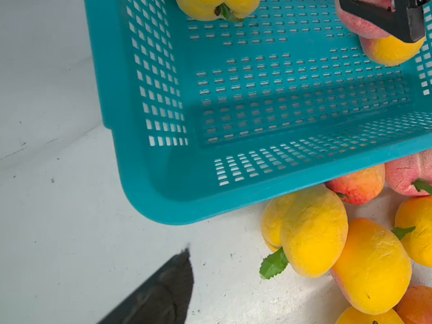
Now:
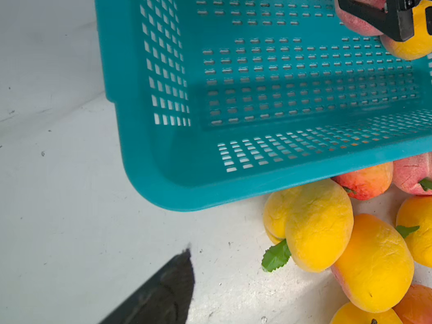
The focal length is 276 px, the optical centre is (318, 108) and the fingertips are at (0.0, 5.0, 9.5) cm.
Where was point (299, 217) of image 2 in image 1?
[292, 225]
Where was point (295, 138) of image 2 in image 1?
[288, 149]
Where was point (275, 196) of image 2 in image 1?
[271, 206]
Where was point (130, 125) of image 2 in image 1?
[126, 149]
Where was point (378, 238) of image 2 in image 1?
[373, 241]
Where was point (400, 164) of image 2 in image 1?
[392, 167]
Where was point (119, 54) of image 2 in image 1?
[113, 84]
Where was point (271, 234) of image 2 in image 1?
[269, 243]
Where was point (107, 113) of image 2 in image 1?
[108, 139]
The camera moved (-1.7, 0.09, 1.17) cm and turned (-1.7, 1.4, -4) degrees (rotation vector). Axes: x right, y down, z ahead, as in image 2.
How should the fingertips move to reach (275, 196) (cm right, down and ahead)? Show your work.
Match in image 1: (271, 206)
Lens distortion: small
Corrected for the turn = (271, 206) rotated by (1.7, -1.4, 4) degrees = (258, 194)
Shift in x = 258 - 275 = -17 px
Pixels from centre = 258 - 318 = -60 px
Depth = (focal length · move right - pixels from centre · move ahead) / shift = (276 · (-1.7) - (-60) · 1.17) / (-17) = (-469.2 - (-70.2)) / (-17) = -399 / (-17) = 23.5 cm
Right of the camera ≈ -3.7 cm
Down from the camera ≈ 7.1 cm
From the fingertips = (right, down, depth) - fingertips = (-3.7, 7.1, 23.5) - (0.0, 5.0, 9.5) = (-3.7, 2.1, 14.0) cm
Between the fingers? no
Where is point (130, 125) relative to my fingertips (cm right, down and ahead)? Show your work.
Match in image 1: (126, 149)
Lens distortion: small
Corrected for the turn = (126, 149) rotated by (1.7, -1.4, 4) degrees = (114, 127)
Shift in x = 114 - 130 = -16 px
Pixels from centre = 114 - 318 = -204 px
Depth = (focal length · move right - pixels from centre · move ahead) / shift = (276 · (-1.7) - (-204) · 1.17) / (-16) = (-469.2 - (-238.68)) / (-16) = -230.52 / (-16) = 14.4 cm
Right of the camera = (x - centre x) · depth / focal length = (130 - 318) · 14.4 / 276 = -9.8 cm
Down from the camera = (y - centre y) · depth / focal length = (125 - 108) · 14.4 / 276 = 0.9 cm
From the fingertips = (right, down, depth) - fingertips = (-9.8, 0.9, 14.4) - (0.0, 5.0, 9.5) = (-9.8, -4.1, 4.9) cm
Between the fingers? no
